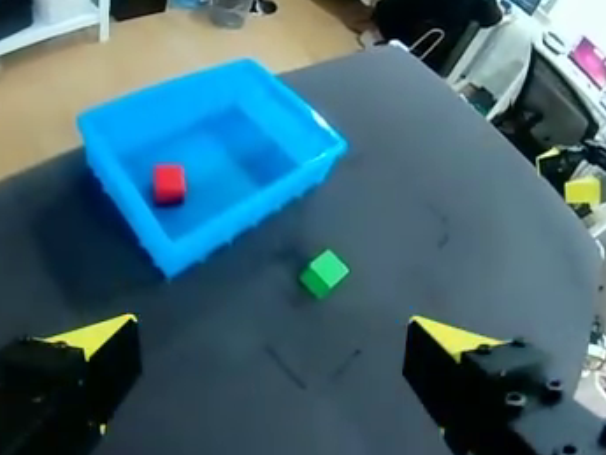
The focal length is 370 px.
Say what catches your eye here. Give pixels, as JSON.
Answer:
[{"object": "box", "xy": [255, 218]}]

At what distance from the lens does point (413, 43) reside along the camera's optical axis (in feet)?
5.643

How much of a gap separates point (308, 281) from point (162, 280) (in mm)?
137

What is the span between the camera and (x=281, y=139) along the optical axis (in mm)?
438

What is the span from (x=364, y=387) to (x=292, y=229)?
0.586 ft

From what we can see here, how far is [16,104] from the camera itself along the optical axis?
110.7 cm

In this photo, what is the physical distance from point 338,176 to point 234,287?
20.1 cm

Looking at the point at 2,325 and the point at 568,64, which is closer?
the point at 2,325

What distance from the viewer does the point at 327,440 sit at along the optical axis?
0.285 metres

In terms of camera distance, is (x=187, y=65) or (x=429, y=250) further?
(x=187, y=65)

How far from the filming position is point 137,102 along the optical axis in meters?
0.321

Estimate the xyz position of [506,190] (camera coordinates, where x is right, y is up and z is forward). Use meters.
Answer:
(0.367, 0.057, 0.591)

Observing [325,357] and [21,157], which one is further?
[21,157]

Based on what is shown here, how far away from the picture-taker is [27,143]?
3.476 ft

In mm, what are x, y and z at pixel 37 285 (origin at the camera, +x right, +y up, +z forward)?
(-229, -58, 261)

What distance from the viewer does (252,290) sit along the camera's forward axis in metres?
0.338

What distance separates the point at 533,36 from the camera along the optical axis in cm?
204.5

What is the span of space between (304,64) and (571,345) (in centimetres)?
185.5
